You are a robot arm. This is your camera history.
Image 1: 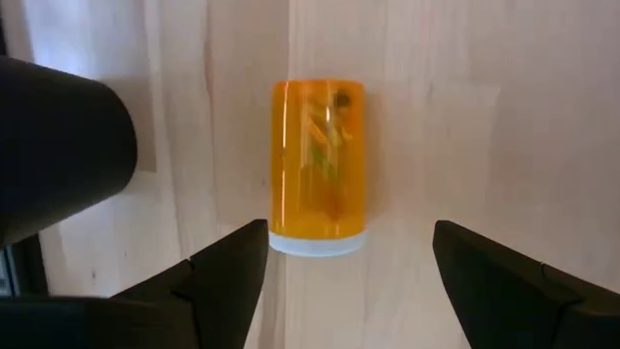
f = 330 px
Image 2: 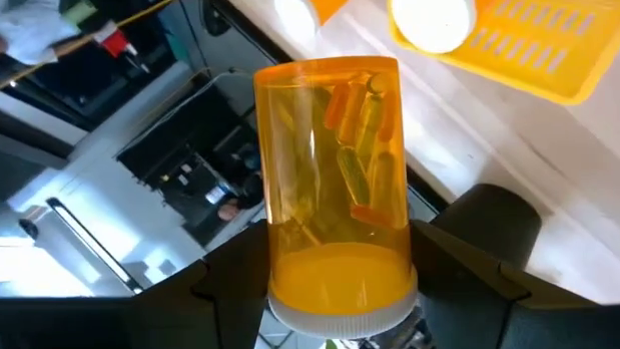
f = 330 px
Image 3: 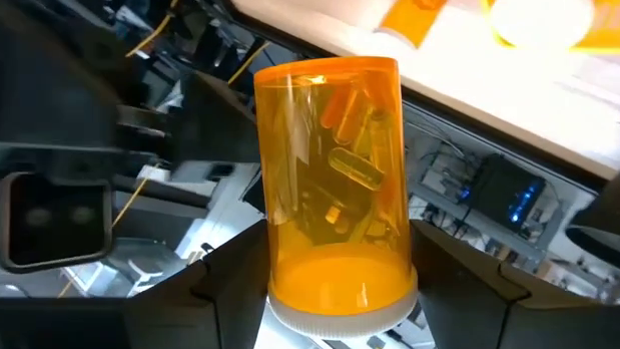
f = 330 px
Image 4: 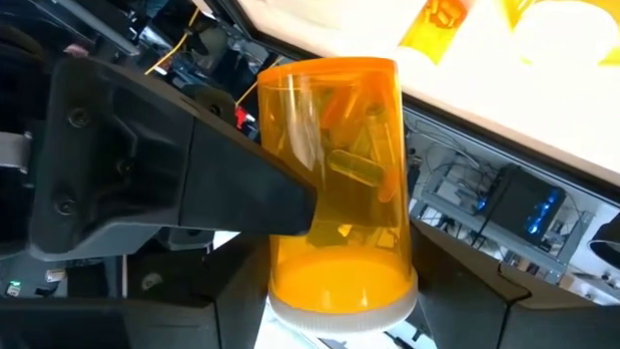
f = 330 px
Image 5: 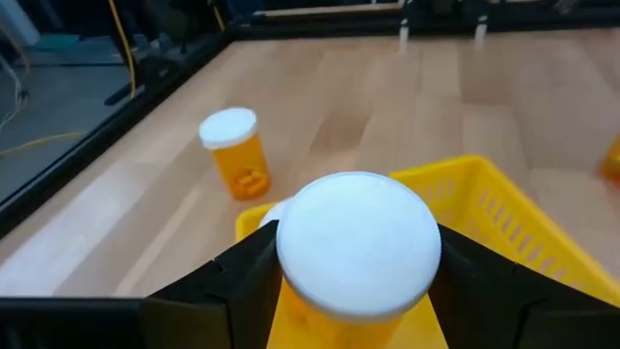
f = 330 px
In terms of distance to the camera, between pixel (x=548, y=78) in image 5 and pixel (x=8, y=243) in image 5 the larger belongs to pixel (x=548, y=78) in image 5.
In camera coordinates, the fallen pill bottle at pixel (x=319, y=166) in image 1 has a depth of 12.0 cm.
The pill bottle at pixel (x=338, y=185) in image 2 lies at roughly 8.0 cm from the camera.
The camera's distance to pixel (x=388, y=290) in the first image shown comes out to 15.7 cm.
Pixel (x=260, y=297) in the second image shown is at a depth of 7.9 cm.
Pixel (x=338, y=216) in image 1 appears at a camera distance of 12.3 cm.
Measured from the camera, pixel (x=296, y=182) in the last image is 28.3 cm away.
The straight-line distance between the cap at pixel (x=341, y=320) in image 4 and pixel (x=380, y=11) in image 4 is 34.8 cm.
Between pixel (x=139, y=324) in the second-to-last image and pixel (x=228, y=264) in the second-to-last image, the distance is 3.6 cm.
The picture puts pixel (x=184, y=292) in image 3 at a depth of 6.2 cm.
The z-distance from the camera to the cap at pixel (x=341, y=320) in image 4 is 7.9 cm.
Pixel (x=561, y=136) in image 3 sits 36.1 cm from the camera.
